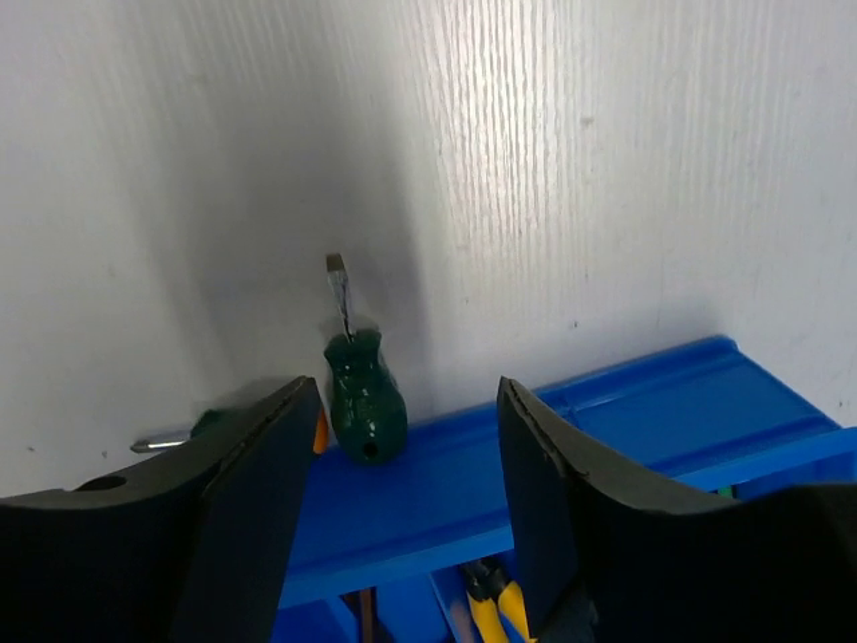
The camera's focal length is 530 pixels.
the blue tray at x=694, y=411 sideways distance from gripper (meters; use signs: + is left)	-0.116
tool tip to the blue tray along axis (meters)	0.030
